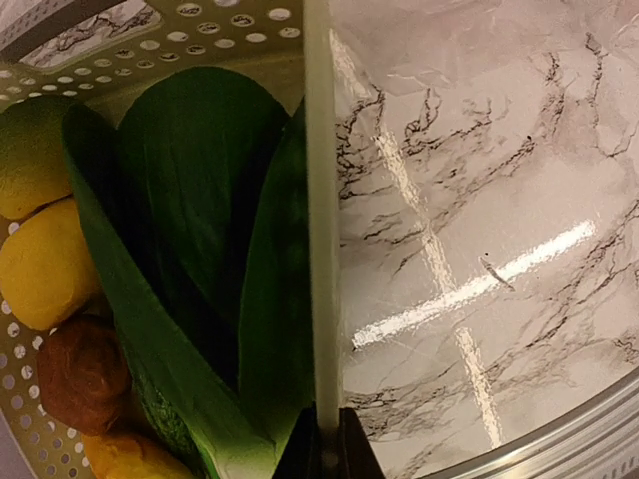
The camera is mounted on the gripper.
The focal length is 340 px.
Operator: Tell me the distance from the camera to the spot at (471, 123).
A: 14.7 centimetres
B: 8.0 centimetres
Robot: A
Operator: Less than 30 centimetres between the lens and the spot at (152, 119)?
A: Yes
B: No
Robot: A
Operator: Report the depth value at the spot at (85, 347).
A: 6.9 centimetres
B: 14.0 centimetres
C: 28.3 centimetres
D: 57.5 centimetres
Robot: B
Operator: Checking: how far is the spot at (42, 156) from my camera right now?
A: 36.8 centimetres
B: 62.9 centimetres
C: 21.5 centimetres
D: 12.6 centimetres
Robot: D
